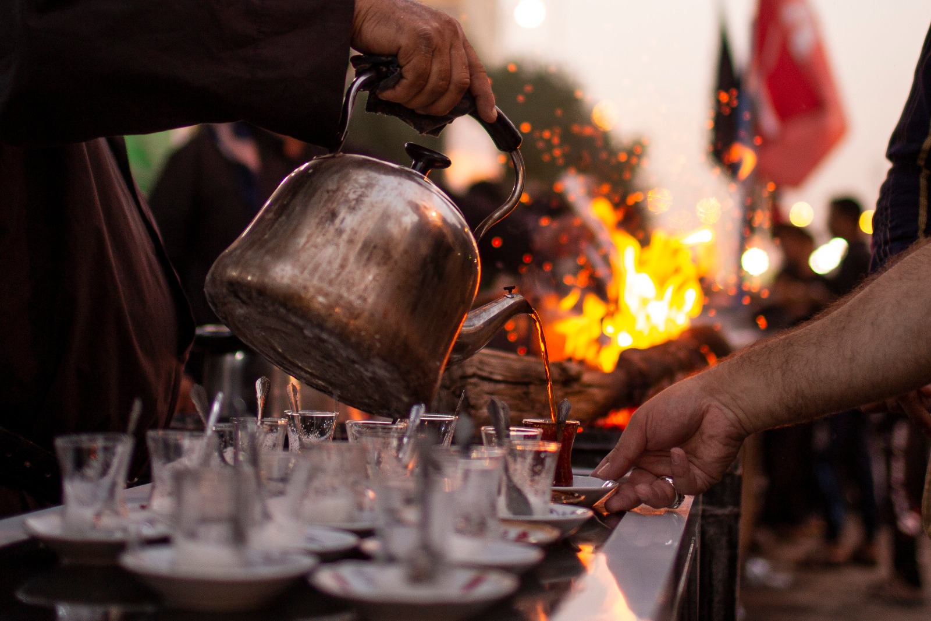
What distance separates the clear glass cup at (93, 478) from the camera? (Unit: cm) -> 94.7 centimetres
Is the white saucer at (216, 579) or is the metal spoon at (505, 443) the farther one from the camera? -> The metal spoon
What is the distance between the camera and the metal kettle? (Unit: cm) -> 102.7 centimetres
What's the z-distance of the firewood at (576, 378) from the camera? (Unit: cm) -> 195.4 centimetres
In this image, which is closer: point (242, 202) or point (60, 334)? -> Point (60, 334)
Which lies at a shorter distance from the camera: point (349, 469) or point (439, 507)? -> Point (439, 507)
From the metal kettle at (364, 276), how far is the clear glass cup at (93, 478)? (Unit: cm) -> 24.5 centimetres
